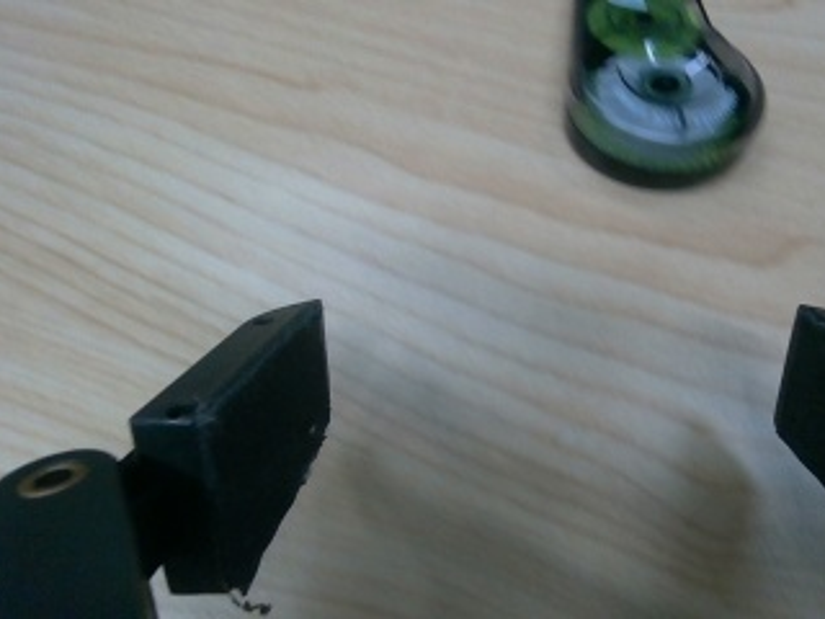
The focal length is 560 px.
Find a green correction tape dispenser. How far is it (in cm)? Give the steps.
Position in the image: (666, 86)
Edges: (571, 92), (761, 92)
Span in pixels = 761 - 571 = 190 px
Actual span ≈ 4.6 cm
Distance from the camera = focal length × actual span / span in pixels = 560 × 4.6 / 190 = 13.6 cm
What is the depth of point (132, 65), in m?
0.160
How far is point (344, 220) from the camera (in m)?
0.135
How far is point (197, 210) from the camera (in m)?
0.135
